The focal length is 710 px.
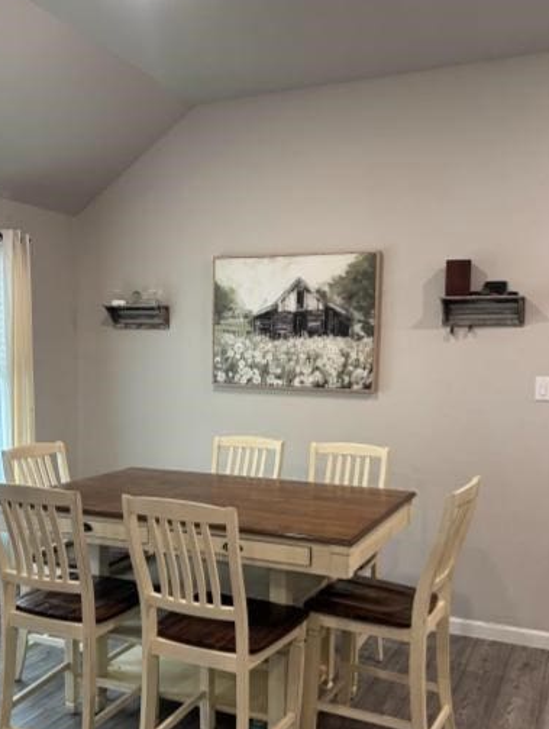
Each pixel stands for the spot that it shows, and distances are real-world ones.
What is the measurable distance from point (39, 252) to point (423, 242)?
2325 millimetres

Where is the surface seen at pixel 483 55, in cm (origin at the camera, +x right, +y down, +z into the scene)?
(101, -149, 352)

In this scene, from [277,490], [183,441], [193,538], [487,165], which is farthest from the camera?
[183,441]

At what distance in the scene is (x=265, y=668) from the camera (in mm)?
2700

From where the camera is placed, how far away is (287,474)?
4.06 metres

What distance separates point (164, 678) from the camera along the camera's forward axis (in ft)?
9.18

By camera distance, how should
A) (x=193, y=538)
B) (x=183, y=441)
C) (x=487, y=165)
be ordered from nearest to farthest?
(x=193, y=538), (x=487, y=165), (x=183, y=441)

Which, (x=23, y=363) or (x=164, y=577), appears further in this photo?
(x=23, y=363)

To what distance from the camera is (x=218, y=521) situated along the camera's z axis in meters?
2.02

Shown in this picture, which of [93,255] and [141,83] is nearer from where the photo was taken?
[141,83]

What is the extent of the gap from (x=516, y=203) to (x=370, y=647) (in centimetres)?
230

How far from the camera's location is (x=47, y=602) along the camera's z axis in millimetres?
2477

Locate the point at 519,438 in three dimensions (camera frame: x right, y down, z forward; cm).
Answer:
(122, 37, 352)

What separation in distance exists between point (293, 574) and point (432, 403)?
153 cm

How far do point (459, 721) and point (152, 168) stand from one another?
11.3 ft

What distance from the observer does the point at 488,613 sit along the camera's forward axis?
11.7 ft

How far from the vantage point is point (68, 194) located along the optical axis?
173 inches

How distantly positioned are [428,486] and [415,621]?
1.49 metres

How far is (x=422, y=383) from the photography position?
3.73 meters

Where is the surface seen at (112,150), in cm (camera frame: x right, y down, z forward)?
(-96, -127, 423)

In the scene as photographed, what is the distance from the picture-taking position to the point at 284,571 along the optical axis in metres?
2.46

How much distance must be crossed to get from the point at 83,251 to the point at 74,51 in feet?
4.96

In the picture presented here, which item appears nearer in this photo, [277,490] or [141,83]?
[277,490]
